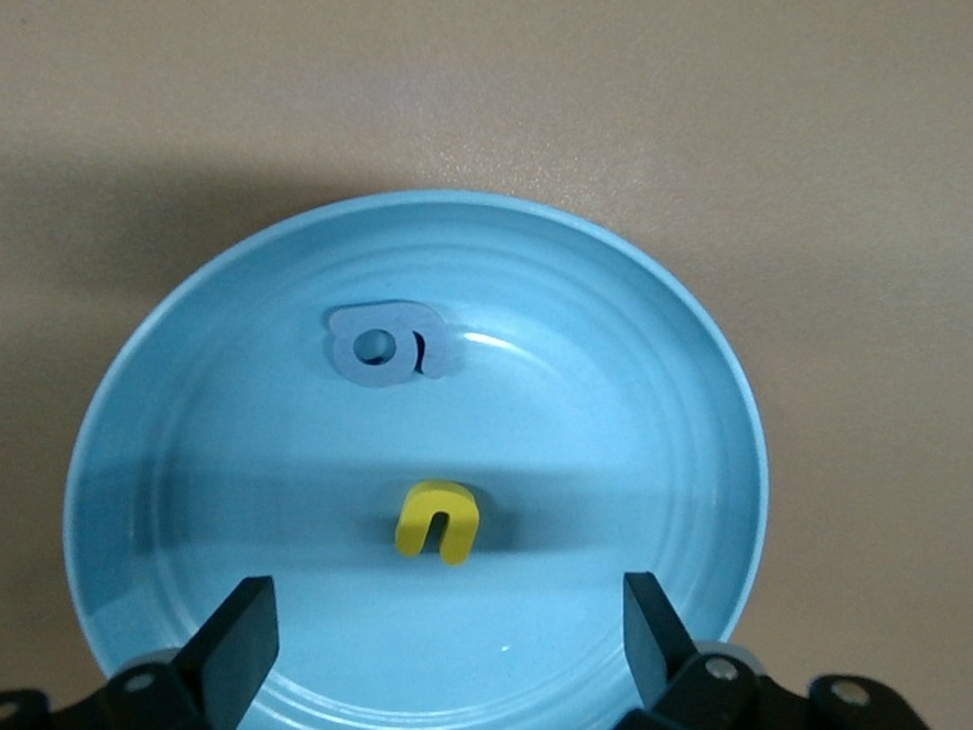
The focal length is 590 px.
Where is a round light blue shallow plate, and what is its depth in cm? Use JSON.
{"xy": [593, 411], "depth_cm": 18.4}
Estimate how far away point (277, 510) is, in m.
0.18
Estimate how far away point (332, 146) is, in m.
0.16
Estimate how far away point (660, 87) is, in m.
0.17
